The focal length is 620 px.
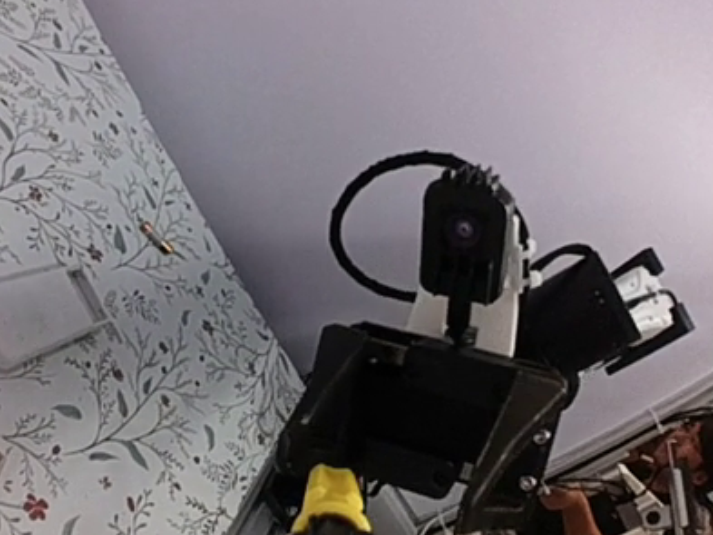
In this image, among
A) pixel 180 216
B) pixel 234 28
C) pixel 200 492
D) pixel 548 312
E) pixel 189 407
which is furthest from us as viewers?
pixel 234 28

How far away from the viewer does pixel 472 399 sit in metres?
0.258

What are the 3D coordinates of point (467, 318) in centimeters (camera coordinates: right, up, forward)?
(5.0, -2.3, 27.4)

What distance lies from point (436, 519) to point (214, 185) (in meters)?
0.574

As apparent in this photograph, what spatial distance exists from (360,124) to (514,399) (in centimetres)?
59.2

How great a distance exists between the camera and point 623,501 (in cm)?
84.1

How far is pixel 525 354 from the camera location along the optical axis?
331mm

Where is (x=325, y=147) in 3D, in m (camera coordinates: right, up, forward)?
(-0.039, 0.153, 0.779)

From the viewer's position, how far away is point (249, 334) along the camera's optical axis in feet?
2.348

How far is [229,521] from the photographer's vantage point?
19.27 inches

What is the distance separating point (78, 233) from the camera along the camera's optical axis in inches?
19.62

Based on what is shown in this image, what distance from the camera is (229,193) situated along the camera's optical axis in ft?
2.641

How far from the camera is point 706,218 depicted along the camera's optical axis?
0.728 metres

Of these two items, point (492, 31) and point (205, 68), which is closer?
point (492, 31)

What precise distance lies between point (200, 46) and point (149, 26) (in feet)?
0.281

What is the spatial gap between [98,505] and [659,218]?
27.89 inches

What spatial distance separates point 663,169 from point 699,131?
0.241 feet

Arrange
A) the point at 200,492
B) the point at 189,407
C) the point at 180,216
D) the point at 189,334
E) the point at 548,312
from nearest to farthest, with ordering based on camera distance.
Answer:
1. the point at 548,312
2. the point at 200,492
3. the point at 189,407
4. the point at 189,334
5. the point at 180,216

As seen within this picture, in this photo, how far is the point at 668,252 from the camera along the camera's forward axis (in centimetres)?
74.3

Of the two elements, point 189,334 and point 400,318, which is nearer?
point 189,334

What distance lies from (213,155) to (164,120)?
0.087 m

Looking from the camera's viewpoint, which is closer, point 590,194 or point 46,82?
point 46,82

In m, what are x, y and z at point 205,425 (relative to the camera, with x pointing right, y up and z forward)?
(-0.135, -0.143, 0.536)
